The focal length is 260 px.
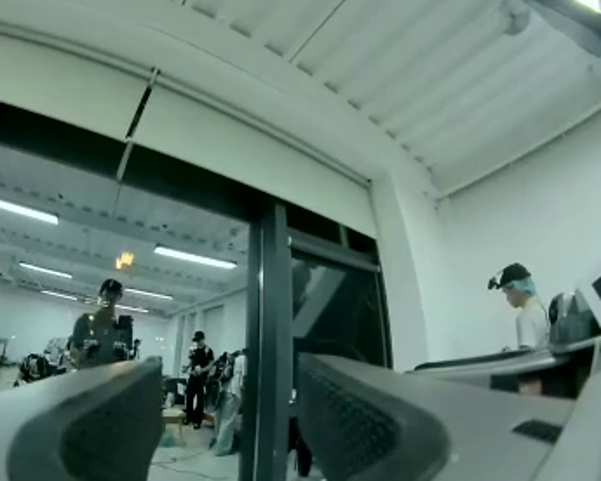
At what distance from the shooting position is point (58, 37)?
0.728 m

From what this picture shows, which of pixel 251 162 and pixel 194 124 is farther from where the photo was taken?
pixel 251 162

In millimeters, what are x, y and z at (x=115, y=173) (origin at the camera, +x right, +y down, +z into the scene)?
(-923, -349, 1091)

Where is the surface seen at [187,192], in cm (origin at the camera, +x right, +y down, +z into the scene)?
(-62.2, -27.1, 135.1)

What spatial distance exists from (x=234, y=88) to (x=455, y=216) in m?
2.394

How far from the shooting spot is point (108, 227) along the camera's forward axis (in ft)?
9.366

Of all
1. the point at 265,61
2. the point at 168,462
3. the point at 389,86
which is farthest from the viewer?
the point at 168,462

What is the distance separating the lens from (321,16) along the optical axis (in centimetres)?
123.9

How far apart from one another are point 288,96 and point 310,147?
410mm

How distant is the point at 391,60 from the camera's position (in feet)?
5.023

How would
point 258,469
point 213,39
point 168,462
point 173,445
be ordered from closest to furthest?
point 258,469
point 213,39
point 168,462
point 173,445

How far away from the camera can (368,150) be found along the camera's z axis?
1890mm

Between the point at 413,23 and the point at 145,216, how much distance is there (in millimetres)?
3324

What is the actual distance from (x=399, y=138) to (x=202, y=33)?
173.4 centimetres

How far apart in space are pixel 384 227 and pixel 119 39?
6.688ft

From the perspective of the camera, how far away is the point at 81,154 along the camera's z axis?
97.2 cm

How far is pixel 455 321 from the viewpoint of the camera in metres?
1.996

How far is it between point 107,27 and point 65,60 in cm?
26.6

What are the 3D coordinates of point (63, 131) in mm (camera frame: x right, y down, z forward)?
(-1163, -567, 914)

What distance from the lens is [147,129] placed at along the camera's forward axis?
971 mm

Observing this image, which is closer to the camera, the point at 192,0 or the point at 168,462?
the point at 192,0

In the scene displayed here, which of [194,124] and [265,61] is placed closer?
[194,124]

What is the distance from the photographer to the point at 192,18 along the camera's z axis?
1067mm
